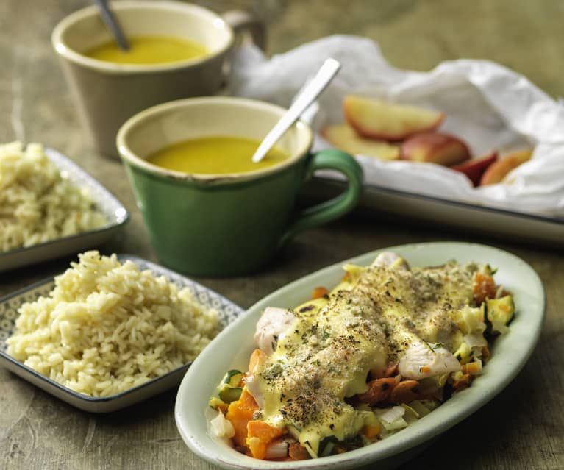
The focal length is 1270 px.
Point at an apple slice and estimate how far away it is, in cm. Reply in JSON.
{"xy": [388, 118], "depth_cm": 96.2}
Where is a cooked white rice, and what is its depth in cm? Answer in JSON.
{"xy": [110, 327], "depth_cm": 70.1}
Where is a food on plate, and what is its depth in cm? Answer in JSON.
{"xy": [359, 358], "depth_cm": 64.3}
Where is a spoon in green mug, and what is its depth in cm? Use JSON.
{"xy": [298, 106], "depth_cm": 82.3}
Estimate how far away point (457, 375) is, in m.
0.66
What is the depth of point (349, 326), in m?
0.66
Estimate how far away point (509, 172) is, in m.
0.91
